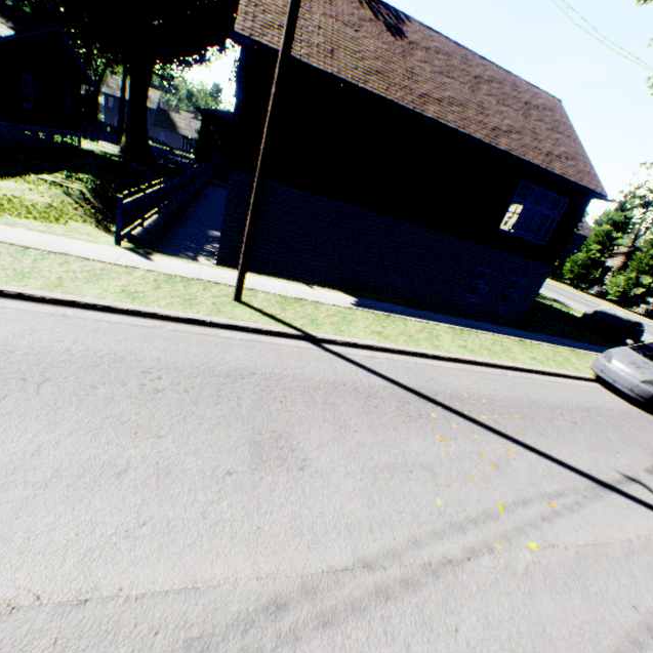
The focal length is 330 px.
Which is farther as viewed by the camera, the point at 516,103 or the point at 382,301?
the point at 516,103

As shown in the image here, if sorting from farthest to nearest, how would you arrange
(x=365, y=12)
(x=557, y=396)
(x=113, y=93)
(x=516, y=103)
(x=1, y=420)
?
(x=113, y=93), (x=516, y=103), (x=365, y=12), (x=557, y=396), (x=1, y=420)

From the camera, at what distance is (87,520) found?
2688mm

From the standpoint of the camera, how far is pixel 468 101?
13062mm

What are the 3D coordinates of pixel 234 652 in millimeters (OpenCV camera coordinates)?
(-626, 2216, 2225)

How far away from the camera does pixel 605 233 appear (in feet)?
125

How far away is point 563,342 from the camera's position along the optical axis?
42.3ft

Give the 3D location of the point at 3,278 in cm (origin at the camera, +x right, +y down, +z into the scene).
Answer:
(-533, -79, 543)

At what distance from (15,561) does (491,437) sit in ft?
19.5

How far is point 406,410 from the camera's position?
18.1 ft

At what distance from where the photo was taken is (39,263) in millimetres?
6240

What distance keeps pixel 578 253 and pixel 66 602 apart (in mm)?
52839

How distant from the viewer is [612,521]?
14.7 feet

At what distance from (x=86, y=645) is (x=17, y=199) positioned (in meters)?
12.5

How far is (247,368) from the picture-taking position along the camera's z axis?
531 cm

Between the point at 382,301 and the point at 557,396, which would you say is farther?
the point at 382,301

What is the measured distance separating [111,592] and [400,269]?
43.6 ft

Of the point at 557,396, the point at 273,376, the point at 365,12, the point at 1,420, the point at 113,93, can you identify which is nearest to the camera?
the point at 1,420

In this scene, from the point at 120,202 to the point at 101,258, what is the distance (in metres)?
1.66

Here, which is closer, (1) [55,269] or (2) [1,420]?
(2) [1,420]

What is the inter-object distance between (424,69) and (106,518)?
53.6 feet

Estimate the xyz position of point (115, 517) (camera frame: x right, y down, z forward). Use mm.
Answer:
(-1780, 1610, 2768)

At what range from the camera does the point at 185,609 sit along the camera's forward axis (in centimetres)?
236
